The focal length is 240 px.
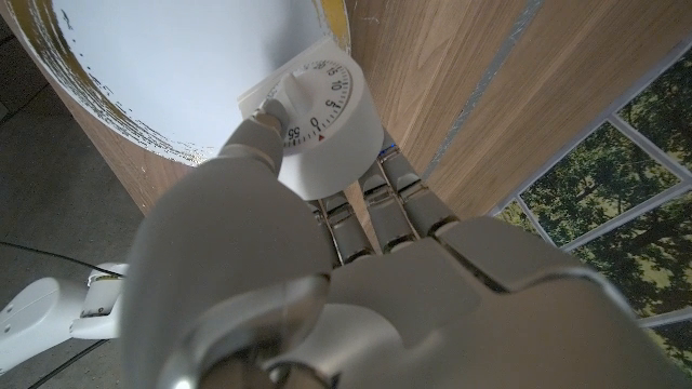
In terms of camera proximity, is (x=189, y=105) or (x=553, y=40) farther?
(x=553, y=40)

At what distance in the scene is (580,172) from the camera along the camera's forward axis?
44.1 cm

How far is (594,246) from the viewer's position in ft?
1.409

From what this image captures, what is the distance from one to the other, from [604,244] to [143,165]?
0.726 m

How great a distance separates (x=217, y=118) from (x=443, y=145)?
330 mm

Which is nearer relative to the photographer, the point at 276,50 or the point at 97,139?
the point at 276,50

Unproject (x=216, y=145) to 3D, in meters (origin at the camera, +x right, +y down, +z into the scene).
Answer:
(-0.155, -0.063, 0.302)

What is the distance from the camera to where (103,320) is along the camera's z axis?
0.951 feet

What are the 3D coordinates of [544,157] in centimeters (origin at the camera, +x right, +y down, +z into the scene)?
(39.9, -7.7, 47.4)

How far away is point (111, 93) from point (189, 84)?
0.073m

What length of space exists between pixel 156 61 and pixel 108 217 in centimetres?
95.8

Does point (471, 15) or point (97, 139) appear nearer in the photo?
point (471, 15)

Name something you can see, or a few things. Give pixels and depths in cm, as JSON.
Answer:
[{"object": "timer", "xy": [322, 122], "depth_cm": 12.3}]

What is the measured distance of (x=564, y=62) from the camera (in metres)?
0.316

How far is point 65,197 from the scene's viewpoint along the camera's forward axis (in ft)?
2.787

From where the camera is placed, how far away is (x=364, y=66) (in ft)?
0.887

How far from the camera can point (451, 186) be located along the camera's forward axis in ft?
1.612

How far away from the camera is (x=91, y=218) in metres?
0.864
